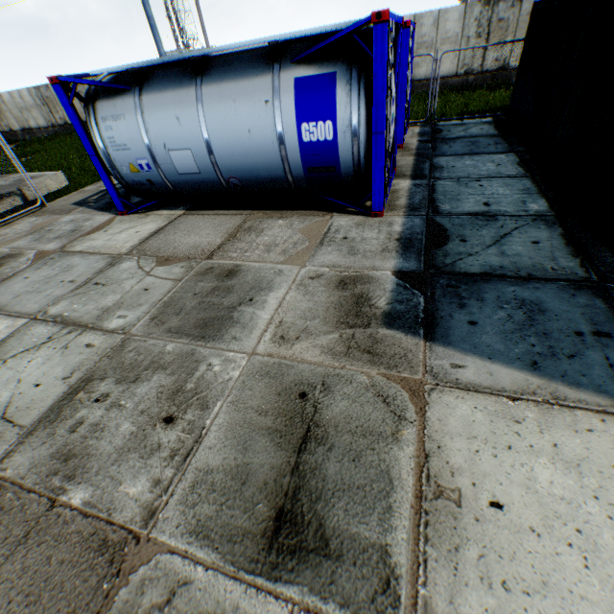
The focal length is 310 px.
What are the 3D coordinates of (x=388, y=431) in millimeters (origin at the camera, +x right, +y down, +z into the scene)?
(725, 1111, 2746)

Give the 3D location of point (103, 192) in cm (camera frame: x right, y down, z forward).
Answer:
(-692, -389, 1042)

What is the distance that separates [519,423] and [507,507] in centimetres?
74

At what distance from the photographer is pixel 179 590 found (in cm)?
208

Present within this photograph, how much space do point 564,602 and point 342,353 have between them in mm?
2372

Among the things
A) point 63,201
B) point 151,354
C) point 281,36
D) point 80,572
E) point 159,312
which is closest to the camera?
point 80,572

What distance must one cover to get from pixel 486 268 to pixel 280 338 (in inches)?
123

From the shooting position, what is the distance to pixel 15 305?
5.31m

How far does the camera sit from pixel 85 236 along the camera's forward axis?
743 centimetres

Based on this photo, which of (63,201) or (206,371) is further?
(63,201)

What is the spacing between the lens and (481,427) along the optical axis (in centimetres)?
267

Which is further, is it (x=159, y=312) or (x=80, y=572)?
(x=159, y=312)

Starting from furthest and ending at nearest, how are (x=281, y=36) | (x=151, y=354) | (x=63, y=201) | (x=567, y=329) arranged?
(x=63, y=201)
(x=281, y=36)
(x=151, y=354)
(x=567, y=329)

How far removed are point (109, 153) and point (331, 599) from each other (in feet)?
29.2

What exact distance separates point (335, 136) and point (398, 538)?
5731mm

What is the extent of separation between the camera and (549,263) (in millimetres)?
4305

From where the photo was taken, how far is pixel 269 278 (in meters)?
4.93

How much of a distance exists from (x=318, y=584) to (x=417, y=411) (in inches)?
60.5

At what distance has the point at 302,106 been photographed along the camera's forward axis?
17.6ft

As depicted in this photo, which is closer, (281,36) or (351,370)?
(351,370)

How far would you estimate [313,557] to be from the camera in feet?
6.97

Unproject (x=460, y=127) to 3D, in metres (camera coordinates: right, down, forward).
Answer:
(5.51, -6.44, 10.99)

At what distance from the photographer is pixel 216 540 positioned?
7.47 feet
